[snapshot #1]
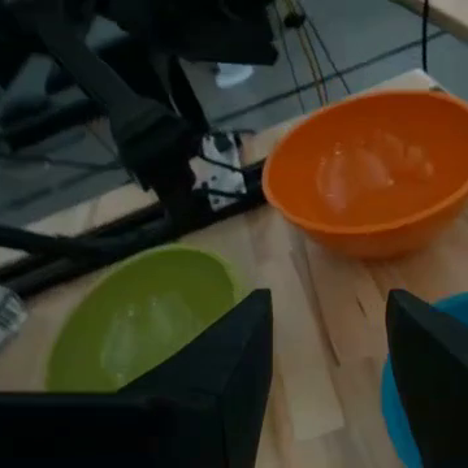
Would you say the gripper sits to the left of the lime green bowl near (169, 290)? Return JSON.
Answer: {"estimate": false}
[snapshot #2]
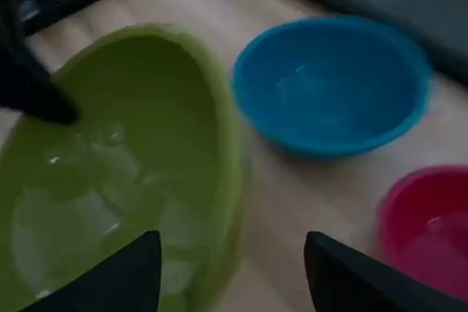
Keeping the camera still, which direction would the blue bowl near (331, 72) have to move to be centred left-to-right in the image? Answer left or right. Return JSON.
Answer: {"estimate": "left"}
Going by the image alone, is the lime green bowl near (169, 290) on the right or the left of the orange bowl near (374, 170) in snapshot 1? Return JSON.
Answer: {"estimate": "left"}
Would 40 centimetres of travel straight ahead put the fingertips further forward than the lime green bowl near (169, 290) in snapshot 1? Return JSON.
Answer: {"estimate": true}
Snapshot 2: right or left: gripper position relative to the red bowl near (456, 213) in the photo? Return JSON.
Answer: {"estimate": "left"}
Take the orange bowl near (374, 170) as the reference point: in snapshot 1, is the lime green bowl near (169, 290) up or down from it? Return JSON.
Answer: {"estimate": "down"}
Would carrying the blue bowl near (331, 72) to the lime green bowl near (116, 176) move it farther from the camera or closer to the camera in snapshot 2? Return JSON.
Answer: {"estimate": "closer"}
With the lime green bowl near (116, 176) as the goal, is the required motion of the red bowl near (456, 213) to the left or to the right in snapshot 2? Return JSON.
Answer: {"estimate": "left"}
